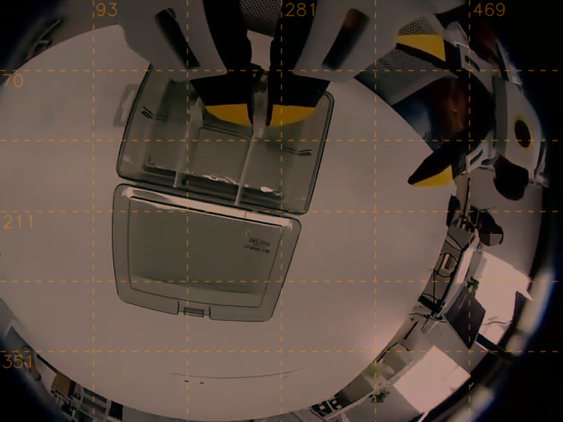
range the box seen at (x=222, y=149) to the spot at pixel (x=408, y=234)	37.6 cm
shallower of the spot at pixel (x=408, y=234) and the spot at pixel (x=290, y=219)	the spot at pixel (x=290, y=219)
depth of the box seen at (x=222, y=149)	17.0 cm
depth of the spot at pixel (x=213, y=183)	17.5 cm
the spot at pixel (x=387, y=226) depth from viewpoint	26.7 cm
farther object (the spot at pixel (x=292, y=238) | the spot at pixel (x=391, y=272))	the spot at pixel (x=391, y=272)
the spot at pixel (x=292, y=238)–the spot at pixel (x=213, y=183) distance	9.2 cm
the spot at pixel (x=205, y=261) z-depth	15.0 cm
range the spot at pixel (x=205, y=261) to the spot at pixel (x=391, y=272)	36.4 cm
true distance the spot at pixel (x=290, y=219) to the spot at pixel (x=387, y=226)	21.4 cm
